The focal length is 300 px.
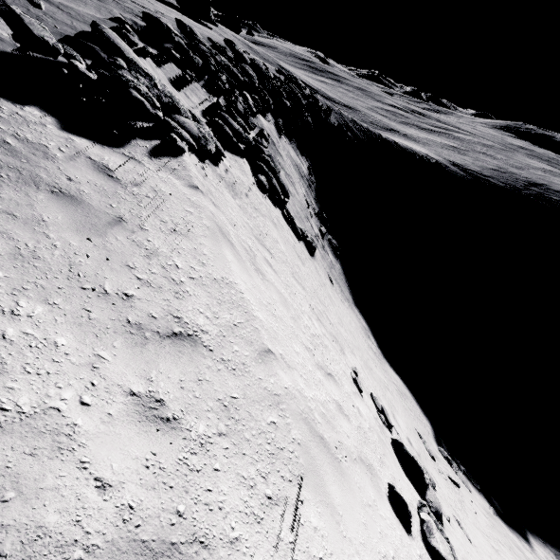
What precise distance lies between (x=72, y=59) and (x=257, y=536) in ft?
28.7

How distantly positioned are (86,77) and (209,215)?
3697 millimetres

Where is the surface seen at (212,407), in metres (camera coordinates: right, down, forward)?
(-0.79, 1.50, 3.53)

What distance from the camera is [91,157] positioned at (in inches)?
200

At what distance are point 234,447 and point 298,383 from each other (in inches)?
76.5

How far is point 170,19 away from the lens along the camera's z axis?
2303cm

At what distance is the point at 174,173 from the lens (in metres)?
6.68

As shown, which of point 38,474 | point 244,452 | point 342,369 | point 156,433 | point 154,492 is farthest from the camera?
point 342,369

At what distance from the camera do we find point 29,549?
70.5 inches

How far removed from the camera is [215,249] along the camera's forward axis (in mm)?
5705

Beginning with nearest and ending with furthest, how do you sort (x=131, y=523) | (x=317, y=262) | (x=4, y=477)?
1. (x=4, y=477)
2. (x=131, y=523)
3. (x=317, y=262)

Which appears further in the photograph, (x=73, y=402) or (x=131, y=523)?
(x=73, y=402)

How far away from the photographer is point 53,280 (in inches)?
129

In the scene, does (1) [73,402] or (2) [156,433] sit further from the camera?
(2) [156,433]

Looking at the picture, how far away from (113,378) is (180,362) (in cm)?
81

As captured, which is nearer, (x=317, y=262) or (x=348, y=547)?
(x=348, y=547)

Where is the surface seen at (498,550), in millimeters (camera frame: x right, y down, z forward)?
(10853, 13472, 15315)

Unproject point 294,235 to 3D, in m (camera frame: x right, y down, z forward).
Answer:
(0.70, -2.25, 15.40)

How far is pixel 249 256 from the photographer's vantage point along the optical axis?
290 inches

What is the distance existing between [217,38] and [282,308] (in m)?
29.3

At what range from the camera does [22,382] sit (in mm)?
2405

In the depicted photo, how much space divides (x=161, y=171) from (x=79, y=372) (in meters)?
4.84

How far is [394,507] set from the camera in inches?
233
